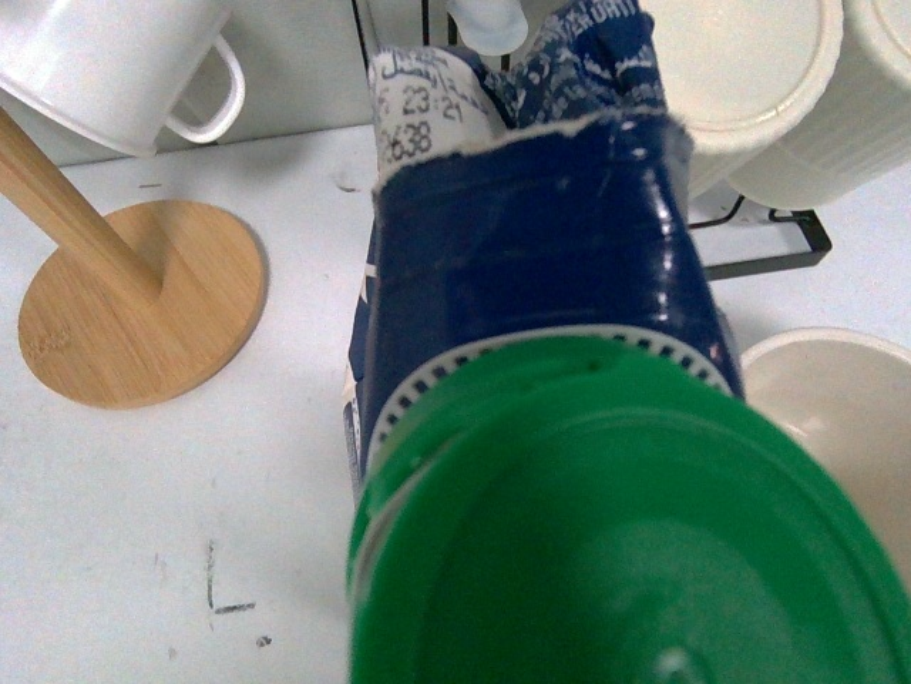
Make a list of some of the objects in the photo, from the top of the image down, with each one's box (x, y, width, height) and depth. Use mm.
white mug: [0, 0, 245, 157]; 190 mm
white mug: [641, 0, 202, 198]; 157 mm
white mug: [730, 0, 181, 209]; 189 mm
black metal rack: [352, 0, 481, 281]; 304 mm
wooden mug stand: [0, 108, 265, 300]; 288 mm
white mug: [743, 328, 168, 262]; 208 mm
green plastic lid: [349, 338, 562, 346]; 61 mm

